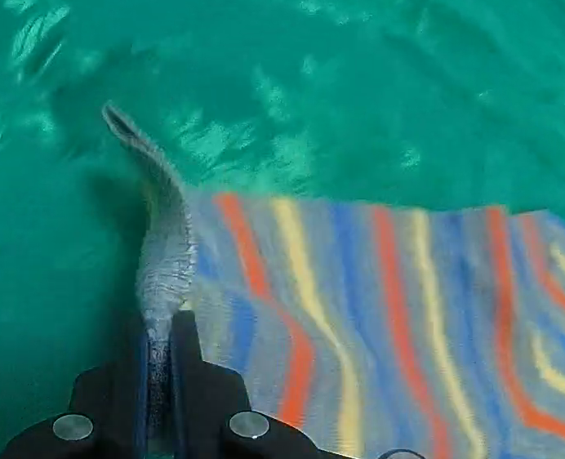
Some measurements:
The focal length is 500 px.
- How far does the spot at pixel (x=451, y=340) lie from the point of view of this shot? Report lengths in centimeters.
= 22.2
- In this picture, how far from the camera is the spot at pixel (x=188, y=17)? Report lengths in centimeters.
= 22.2
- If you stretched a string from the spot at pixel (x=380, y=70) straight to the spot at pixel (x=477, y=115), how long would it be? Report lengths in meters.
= 0.081
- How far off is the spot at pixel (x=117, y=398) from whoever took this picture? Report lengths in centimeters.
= 8.2
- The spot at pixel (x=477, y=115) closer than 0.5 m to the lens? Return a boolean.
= True
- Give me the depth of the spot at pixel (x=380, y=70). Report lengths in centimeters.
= 27.3
